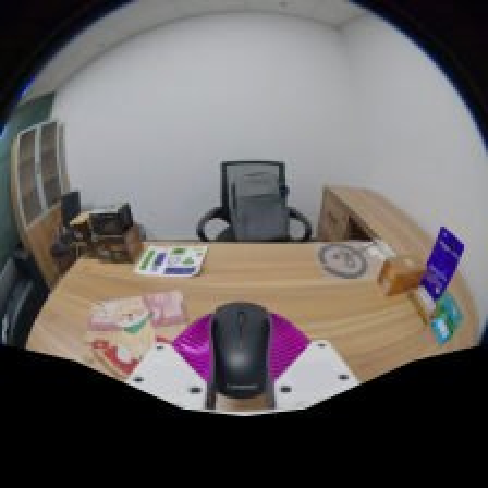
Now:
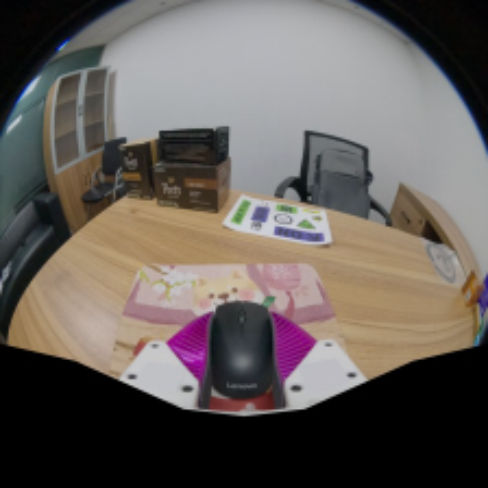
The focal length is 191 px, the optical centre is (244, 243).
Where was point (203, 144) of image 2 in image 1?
[113, 222]
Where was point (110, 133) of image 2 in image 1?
[64, 187]
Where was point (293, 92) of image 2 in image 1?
[212, 124]
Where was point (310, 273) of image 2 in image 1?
[178, 296]
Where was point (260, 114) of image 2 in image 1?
[186, 152]
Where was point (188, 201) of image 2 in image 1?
[115, 258]
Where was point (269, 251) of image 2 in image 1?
[157, 285]
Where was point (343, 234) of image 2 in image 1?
[216, 262]
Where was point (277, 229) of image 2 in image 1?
[167, 269]
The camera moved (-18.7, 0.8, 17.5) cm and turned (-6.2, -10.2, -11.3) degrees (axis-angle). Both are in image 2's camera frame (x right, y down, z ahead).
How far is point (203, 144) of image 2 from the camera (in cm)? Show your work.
Match in image 1: (113, 222)
Lens distortion: too large to triangulate
Estimated depth ≈ 30.6 cm
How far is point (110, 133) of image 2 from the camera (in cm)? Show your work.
Match in image 1: (64, 187)
Lens distortion: too large to triangulate
Estimated depth ≈ 144.3 cm
